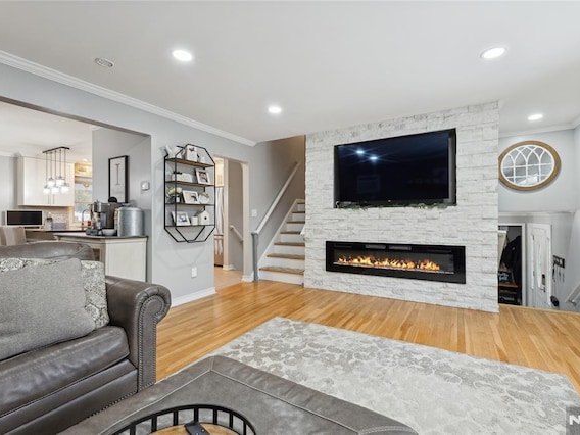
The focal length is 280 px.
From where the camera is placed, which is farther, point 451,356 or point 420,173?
point 420,173

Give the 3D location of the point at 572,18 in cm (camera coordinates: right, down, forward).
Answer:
(192, -135, 180)

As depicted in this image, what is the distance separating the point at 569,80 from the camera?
106 inches

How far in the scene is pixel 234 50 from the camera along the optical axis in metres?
2.28

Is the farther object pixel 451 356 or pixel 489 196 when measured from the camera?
pixel 489 196

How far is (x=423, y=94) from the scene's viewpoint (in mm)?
3032

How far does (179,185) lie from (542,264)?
6144 mm

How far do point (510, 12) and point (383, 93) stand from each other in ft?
4.31

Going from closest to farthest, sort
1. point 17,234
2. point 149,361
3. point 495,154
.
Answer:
point 149,361, point 495,154, point 17,234

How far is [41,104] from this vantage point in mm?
2605

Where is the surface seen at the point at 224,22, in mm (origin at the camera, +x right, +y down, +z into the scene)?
(-450, -1347, 1971)

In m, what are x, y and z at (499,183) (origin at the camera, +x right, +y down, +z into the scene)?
(3.68, -0.60, 4.73)

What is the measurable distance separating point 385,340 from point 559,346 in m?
1.47

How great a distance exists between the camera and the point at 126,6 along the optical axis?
184 centimetres

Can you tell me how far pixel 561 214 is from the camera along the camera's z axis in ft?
13.5

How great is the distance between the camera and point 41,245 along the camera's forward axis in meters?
1.93

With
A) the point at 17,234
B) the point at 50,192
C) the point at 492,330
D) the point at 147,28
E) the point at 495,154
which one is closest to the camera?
the point at 147,28

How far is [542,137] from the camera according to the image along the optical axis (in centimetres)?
434

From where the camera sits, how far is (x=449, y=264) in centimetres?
353

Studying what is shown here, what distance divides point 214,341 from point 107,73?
264cm

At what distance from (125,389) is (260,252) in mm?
3699

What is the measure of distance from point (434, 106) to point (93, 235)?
14.3ft
